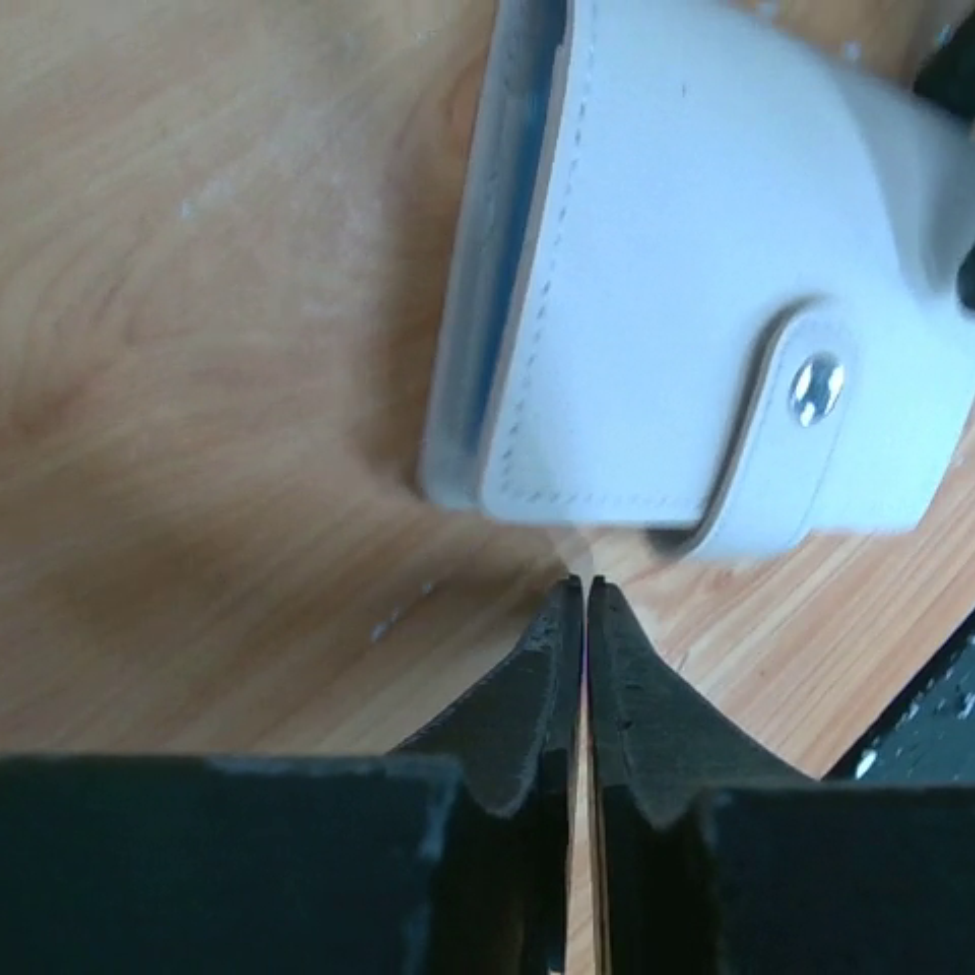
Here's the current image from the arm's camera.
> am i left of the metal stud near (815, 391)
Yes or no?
yes
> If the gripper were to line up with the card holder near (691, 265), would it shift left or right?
right
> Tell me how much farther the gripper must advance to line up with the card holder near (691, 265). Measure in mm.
19 millimeters
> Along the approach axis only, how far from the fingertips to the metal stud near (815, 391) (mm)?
19 millimeters
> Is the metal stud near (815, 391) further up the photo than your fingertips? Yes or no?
yes
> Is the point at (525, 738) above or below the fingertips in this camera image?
below
